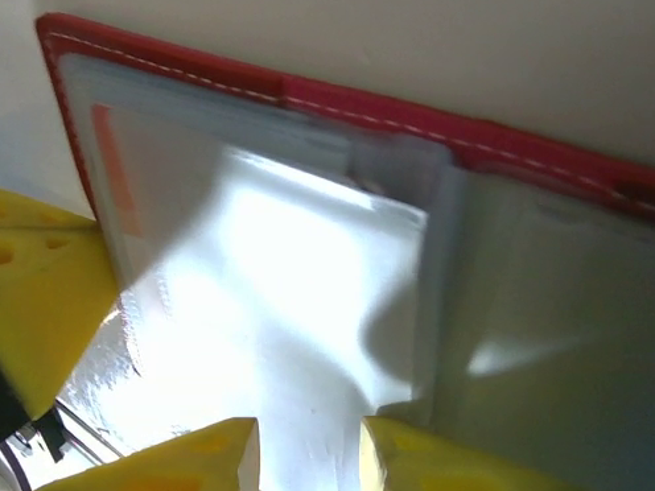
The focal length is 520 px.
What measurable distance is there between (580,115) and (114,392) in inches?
7.30

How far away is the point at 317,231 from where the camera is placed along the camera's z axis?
8.1cm

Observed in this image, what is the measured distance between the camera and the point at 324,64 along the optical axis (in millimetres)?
70

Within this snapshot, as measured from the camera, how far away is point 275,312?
98 mm

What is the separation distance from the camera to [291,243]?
86mm

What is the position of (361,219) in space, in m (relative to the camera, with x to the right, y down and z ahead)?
(0.005, -0.004, 0.075)

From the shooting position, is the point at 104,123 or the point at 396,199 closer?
the point at 396,199

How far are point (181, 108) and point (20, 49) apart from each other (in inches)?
2.08

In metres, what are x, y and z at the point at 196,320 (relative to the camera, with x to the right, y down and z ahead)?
(-0.030, 0.017, 0.117)

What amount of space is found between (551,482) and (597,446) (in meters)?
0.013

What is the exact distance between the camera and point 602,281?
0.206 feet

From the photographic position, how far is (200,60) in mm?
82

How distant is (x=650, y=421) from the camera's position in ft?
0.224

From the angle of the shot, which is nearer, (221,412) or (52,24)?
(52,24)

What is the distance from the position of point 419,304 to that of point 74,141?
0.287 feet

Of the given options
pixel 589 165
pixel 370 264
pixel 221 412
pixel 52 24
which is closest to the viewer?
pixel 589 165

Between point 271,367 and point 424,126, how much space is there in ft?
0.212

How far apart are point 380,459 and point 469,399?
0.062ft

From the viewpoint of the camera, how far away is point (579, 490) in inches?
2.63

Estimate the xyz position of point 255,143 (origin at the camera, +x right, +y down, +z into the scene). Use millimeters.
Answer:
(-11, -16, 80)

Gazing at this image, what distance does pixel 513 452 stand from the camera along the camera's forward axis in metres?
0.085

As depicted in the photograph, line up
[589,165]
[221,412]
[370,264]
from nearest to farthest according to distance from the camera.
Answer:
[589,165]
[370,264]
[221,412]

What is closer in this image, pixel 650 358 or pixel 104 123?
pixel 650 358
